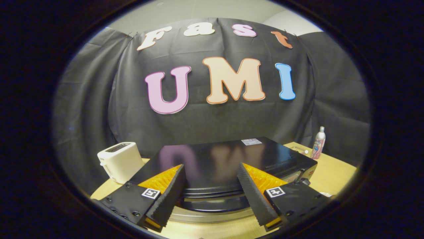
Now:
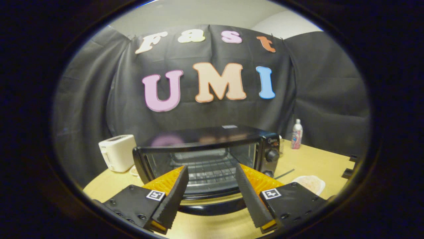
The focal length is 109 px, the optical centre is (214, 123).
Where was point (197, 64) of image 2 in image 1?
[208, 59]
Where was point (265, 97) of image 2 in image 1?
[285, 98]
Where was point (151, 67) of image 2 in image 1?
[155, 64]
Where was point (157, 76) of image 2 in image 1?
[162, 74]
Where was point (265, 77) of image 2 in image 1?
[285, 75]
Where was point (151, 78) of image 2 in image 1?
[154, 76]
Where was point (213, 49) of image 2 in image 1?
[225, 43]
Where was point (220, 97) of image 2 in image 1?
[235, 97]
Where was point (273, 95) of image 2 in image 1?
[293, 95]
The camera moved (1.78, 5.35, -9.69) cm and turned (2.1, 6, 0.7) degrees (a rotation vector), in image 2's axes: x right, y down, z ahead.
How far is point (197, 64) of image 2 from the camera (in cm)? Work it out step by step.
Same point in image 1: (208, 59)
Lens distortion: too large to triangulate
Depth ≈ 62.6 cm
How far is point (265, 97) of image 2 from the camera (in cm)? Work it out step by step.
Same point in image 1: (285, 98)
Lens distortion: too large to triangulate
Depth ≈ 74.4 cm
